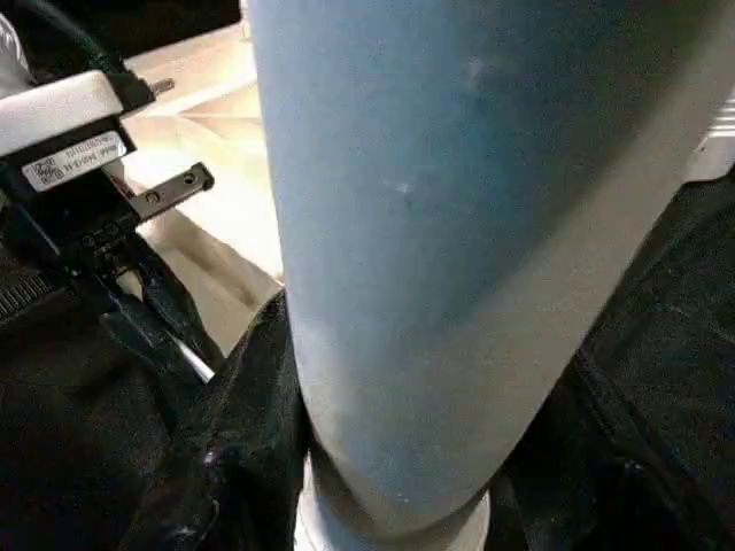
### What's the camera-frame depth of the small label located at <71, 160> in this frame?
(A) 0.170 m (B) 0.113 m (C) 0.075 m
(A)

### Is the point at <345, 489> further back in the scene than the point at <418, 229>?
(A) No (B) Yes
(B)

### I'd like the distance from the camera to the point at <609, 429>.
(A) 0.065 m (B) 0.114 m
(A)

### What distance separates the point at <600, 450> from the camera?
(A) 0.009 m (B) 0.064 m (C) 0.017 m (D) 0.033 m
(B)

